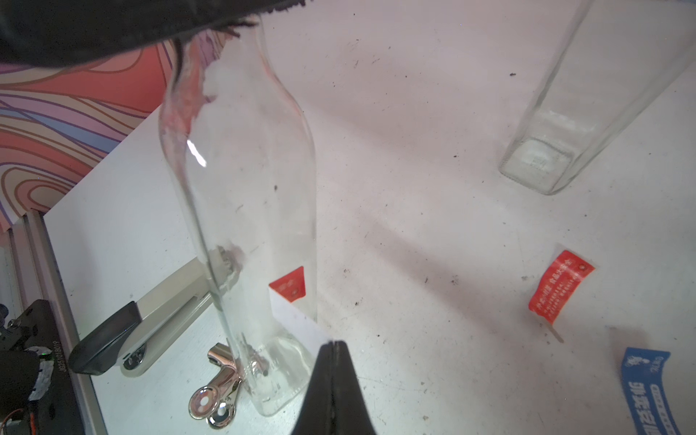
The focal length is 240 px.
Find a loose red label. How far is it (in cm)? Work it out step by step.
Location: (560, 289)
Endpoints: (536, 314), (580, 257)
Apparent size = √((580 − 536)² + (314 − 257)²) = 72 px
Real size ≈ 5.5 cm
Depth = focal length × real size ÷ apparent size = 240 × 5.5 ÷ 72 = 18.3 cm
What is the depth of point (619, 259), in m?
0.192
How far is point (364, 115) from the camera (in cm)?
32.6
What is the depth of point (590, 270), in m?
0.185
